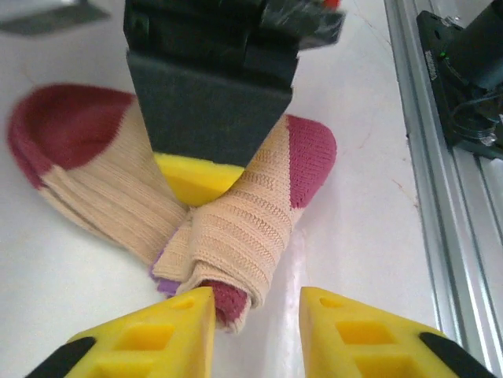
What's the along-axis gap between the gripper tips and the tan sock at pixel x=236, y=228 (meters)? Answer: 0.03 m
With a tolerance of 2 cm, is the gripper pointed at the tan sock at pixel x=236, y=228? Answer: yep
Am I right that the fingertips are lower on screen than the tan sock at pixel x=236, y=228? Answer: yep
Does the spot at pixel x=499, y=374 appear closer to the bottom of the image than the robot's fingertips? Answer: yep
